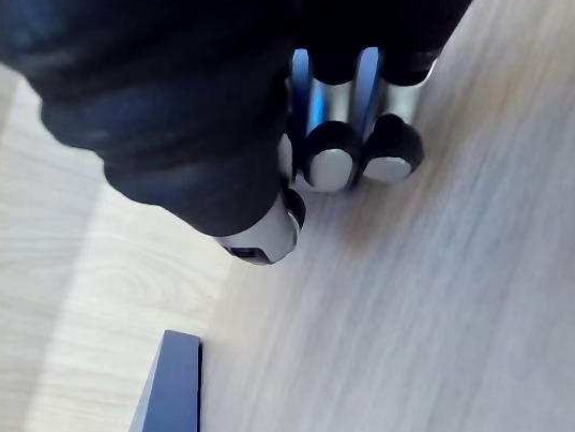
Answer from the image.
pixel [188, 181] camera distance - 67 mm
pixel [484, 429] camera distance - 82 mm
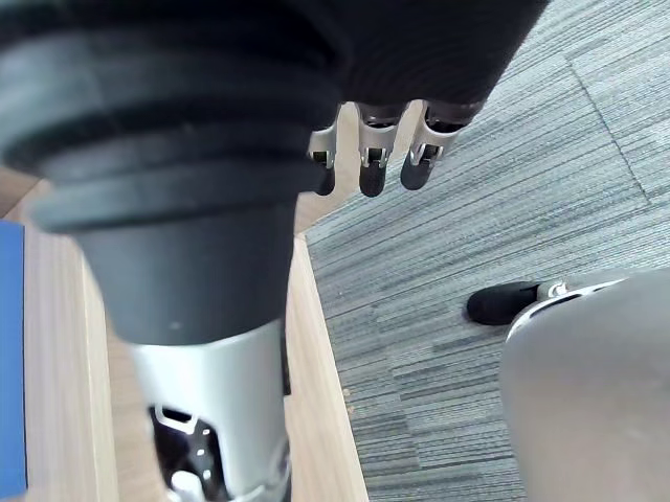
pixel [436, 463] camera distance - 571 mm
pixel [525, 146] camera distance - 591 mm
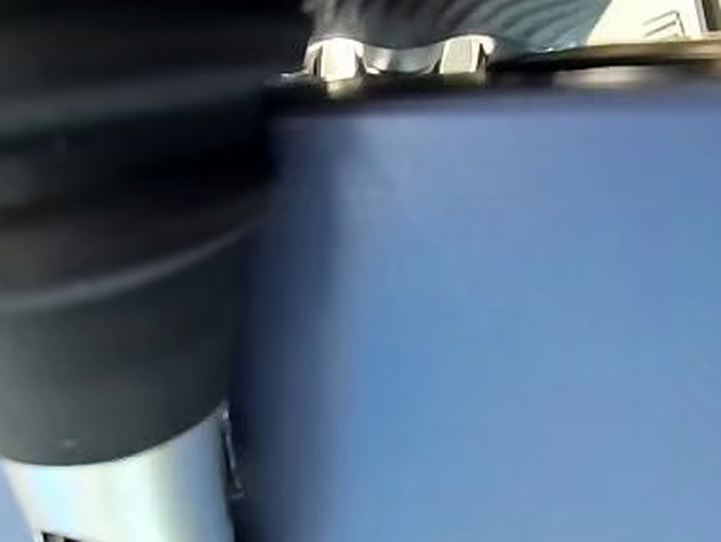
pixel [635, 242] camera distance - 65 mm
pixel [459, 301] camera distance - 71 mm
